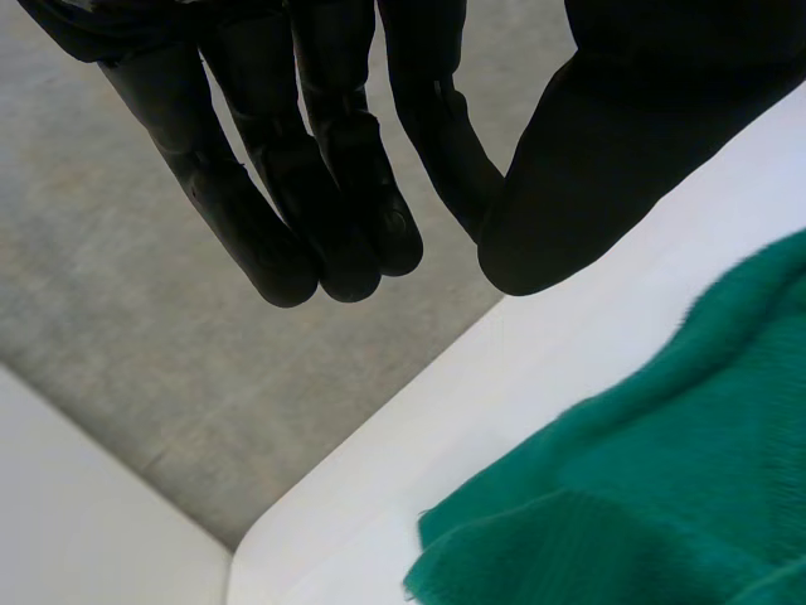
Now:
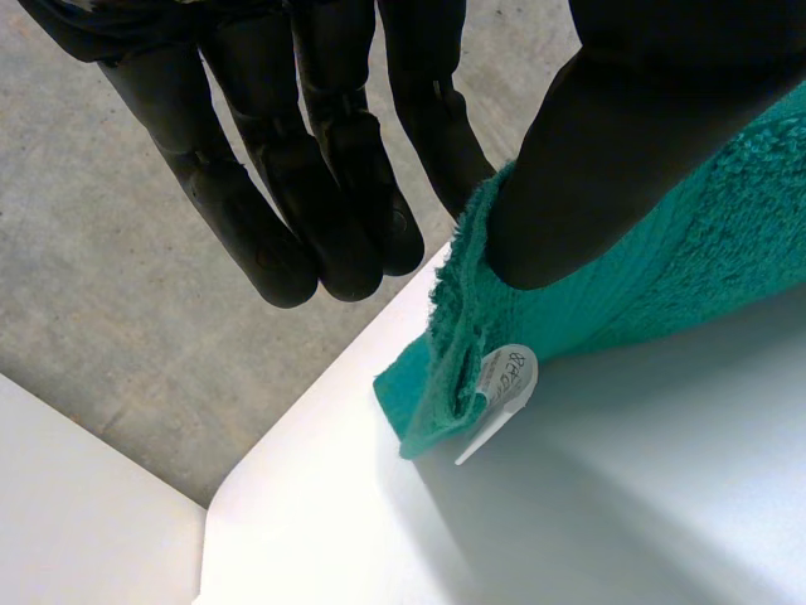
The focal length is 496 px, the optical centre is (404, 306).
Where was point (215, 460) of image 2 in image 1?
[245, 506]
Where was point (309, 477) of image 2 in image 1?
[333, 549]
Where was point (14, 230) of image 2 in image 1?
[85, 279]
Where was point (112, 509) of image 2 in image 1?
[147, 556]
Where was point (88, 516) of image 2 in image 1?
[125, 563]
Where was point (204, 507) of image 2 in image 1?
[231, 551]
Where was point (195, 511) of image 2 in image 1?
[223, 552]
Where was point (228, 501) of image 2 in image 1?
[253, 549]
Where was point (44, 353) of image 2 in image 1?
[99, 394]
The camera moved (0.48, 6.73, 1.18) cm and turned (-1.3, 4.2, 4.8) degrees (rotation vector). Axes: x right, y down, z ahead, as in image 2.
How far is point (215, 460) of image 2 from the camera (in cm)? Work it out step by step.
Same point in image 1: (245, 506)
Lens distortion: small
Corrected for the turn = (245, 506) rotated by (1.3, -4.2, -4.8) degrees = (223, 512)
Disparity in y = 512 − 460 = 52 px
Pixels from centre = 512 − 306 = 206 px
Depth = (focal length × move down − pixels from centre × move ahead) / disparity = (496 × 6.73 − 206 × 1.18) / 52 = (3338.08 − 243.08) / 52 = 3095 / 52 = 59.5 cm
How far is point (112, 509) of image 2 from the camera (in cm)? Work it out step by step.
Same point in image 1: (147, 556)
Lens distortion: small
Corrected for the turn = (147, 556) rotated by (1.3, -4.2, -4.8) degrees = (125, 574)
Disparity in y = 574 − 509 = 65 px
Pixels from centre = 574 − 306 = 268 px
Depth = (focal length × move down − pixels from centre × move ahead) / disparity = (496 × 6.73 − 268 × 1.18) / 65 = (3338.08 − 316.24) / 65 = 3021.84 / 65 = 46.5 cm
